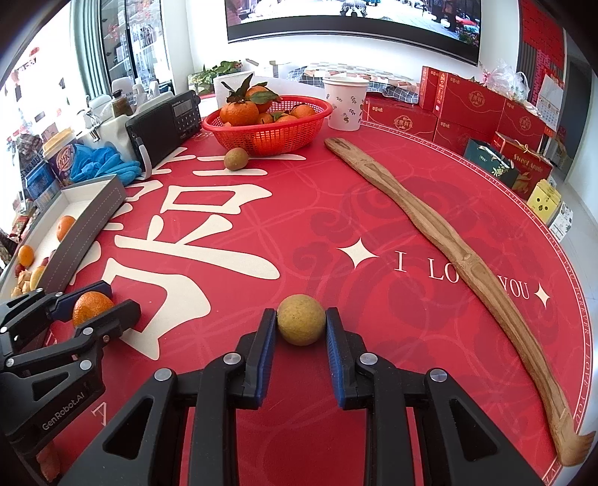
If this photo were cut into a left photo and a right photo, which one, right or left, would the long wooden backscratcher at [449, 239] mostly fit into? Right.
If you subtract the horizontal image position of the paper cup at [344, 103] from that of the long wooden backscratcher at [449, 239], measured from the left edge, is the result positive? Yes.
